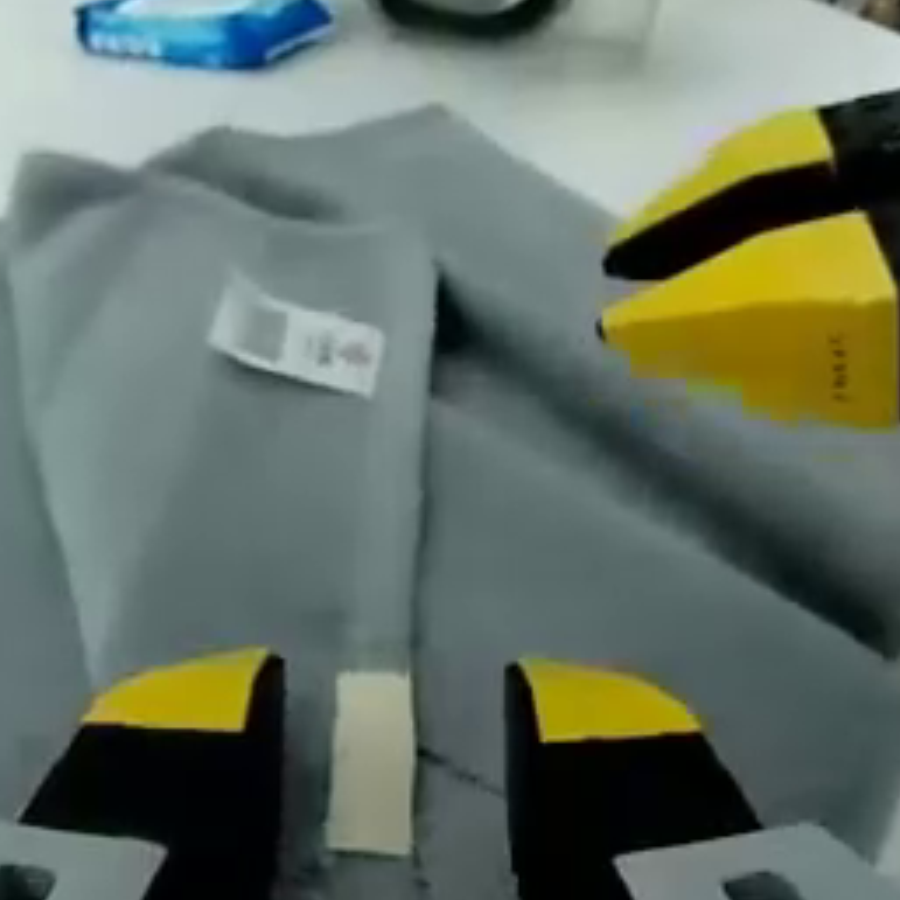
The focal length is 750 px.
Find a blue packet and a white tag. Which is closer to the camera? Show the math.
Blue packet: pixel (236, 19), depth ~ 43.9 cm
White tag: pixel (267, 334), depth ~ 20.8 cm
Comparison: 20.8 < 43.9
Closer: white tag
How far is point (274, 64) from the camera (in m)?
0.468
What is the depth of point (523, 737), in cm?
9.1
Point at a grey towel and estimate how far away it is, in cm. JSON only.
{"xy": [75, 502], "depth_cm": 16.6}
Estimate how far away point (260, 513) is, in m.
0.168
